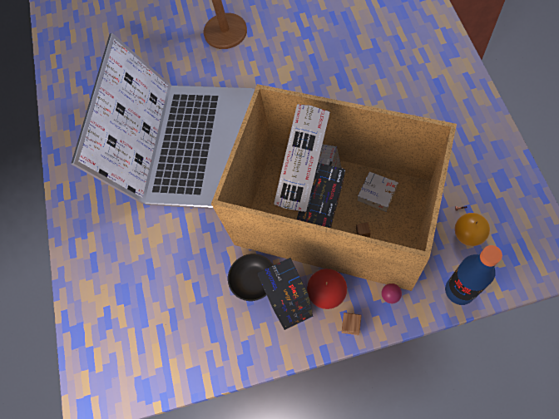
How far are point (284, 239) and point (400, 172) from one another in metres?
0.33

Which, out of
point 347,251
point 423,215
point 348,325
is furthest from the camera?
point 423,215

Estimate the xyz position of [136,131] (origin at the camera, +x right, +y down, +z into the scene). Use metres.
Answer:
(-0.317, -0.172, 1.146)

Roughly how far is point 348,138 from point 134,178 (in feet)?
1.55

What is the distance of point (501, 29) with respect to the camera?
2.31m

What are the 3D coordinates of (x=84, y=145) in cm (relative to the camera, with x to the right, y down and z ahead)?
(-38.2, -12.7, 102.0)

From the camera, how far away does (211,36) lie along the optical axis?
51.65 inches

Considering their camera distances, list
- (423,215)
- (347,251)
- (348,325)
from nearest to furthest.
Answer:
(347,251) → (348,325) → (423,215)

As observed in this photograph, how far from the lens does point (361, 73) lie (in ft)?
4.06

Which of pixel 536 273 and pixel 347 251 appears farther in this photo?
pixel 536 273

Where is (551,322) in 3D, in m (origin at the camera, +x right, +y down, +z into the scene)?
(0.965, 0.404, 1.786)

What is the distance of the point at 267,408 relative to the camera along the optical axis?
5.836 ft

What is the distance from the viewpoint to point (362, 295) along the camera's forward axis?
1.03 metres

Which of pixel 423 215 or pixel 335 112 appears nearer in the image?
pixel 335 112

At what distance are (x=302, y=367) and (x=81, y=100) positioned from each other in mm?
843

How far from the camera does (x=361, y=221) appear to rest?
1.08 metres

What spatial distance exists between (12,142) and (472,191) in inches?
80.74

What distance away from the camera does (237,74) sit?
1275mm

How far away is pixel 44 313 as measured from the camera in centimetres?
200.2

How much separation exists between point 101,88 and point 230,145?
296 millimetres

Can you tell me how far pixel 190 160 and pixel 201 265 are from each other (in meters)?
0.25

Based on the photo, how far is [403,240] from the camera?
1.06m
